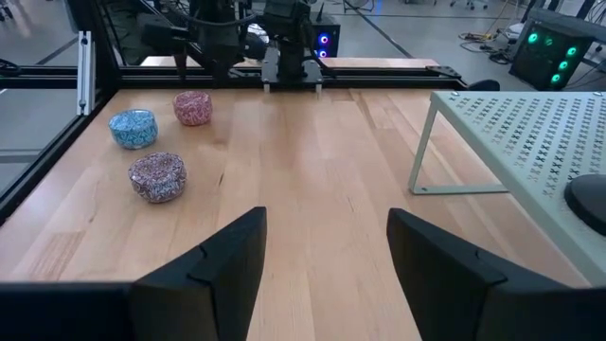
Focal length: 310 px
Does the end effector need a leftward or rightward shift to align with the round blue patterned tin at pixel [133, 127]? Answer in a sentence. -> Relative to the gripper, the round blue patterned tin at pixel [133, 127] is on the left.
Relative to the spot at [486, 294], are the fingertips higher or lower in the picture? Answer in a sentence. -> In the picture, the fingertips appear higher than the spot at [486, 294].
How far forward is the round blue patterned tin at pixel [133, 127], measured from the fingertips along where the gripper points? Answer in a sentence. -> Projected onto the approach axis, the distance from the fingertips to the round blue patterned tin at pixel [133, 127] comes to 33.1 centimetres.
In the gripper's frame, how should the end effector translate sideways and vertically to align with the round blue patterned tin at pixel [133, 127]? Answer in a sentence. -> The in-plane displacement from the gripper axis to the round blue patterned tin at pixel [133, 127] amounts to 25.0 centimetres to the left and 4.2 centimetres down.
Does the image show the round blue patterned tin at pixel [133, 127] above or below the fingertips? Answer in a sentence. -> In the image, the round blue patterned tin at pixel [133, 127] is above the fingertips.
